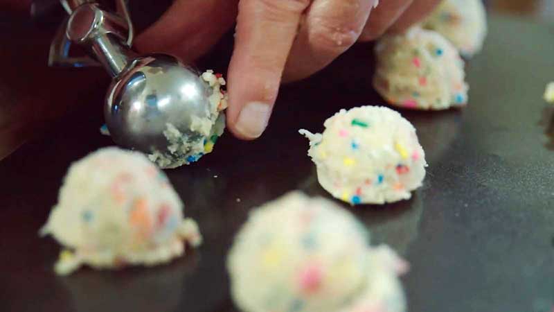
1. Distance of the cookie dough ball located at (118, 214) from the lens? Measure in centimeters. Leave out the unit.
27.9
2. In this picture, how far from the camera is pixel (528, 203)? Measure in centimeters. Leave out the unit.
32.3
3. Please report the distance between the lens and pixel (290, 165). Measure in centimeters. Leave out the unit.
34.0
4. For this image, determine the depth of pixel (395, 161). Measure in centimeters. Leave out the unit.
31.7
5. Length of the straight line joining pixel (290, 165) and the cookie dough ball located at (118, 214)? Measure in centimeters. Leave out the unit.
7.9
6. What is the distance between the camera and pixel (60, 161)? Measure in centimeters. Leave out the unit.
34.3
